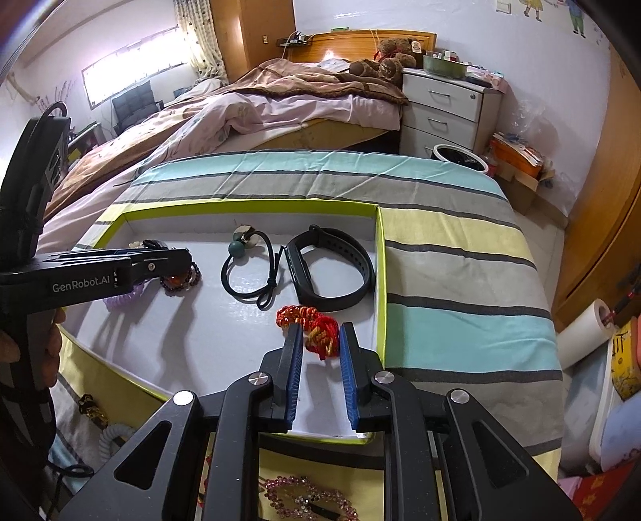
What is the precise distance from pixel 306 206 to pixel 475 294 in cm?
14.2

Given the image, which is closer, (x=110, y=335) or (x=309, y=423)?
(x=309, y=423)

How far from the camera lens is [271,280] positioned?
16.5cm

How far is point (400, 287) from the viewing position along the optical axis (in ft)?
0.533

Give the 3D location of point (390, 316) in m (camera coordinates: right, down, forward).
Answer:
(0.045, 0.030, 0.149)

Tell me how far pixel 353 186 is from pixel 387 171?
0.052m

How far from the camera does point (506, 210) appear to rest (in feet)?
0.686

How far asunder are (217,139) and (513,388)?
0.851 metres

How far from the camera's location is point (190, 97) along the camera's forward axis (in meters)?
1.771

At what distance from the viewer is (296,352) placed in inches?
3.68

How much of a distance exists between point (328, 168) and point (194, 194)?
17.0cm

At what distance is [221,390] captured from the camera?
12.5 cm

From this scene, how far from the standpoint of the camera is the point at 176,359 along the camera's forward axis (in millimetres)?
137

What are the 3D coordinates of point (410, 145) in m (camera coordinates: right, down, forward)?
(0.464, -0.628, 1.076)

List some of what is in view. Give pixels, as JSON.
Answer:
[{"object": "red-gold cord bracelet", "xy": [310, 327]}]

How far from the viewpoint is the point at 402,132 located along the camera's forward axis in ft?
3.476

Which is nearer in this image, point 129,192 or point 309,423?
point 309,423

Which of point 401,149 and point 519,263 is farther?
point 401,149
